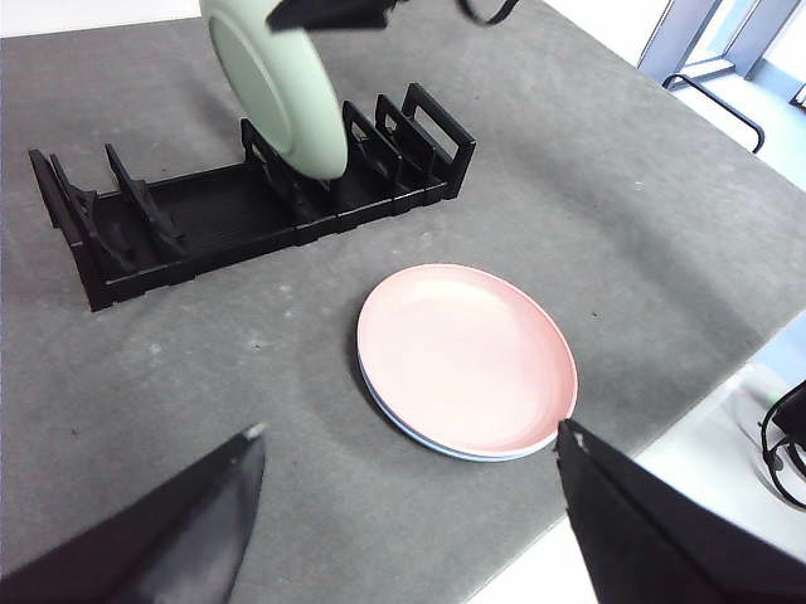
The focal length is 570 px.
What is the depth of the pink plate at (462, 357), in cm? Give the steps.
Physical size ~ 20.1 cm
Edge pixels: (362, 308), (569, 412)
Apparent size = sqrt((569 - 362)**2 + (412 - 308)**2) = 232 px
Distance from the camera = focal length * physical size / apparent size = 570 * 20.1 / 232 = 49.4 cm
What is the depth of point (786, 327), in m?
0.666
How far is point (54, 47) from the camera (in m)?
0.688
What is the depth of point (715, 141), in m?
0.916
